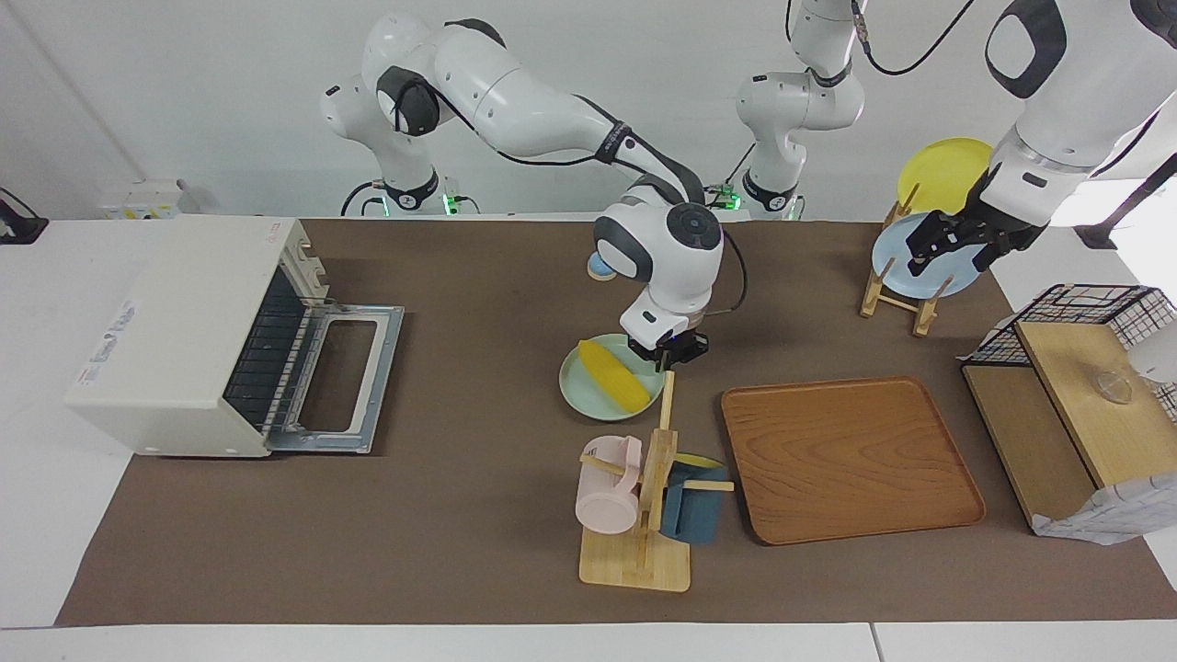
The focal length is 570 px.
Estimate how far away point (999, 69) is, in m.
0.578
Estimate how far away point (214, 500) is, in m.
0.877
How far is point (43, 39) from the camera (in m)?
1.481
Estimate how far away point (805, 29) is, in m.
1.016
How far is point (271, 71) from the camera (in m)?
1.564
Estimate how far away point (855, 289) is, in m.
1.146
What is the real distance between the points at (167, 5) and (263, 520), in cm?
136.4
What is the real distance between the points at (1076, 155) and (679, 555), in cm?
66.5
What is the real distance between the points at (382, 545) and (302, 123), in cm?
138.7
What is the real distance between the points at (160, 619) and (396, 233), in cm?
77.1
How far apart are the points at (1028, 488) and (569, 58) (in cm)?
143.0
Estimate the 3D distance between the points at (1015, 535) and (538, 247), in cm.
96.6
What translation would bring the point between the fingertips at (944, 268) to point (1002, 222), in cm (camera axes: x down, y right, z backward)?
-3.7, -1.6, 12.7
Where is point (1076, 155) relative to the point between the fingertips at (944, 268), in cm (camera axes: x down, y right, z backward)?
-8.4, -1.1, 21.6
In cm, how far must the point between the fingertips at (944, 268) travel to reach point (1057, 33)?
30.4
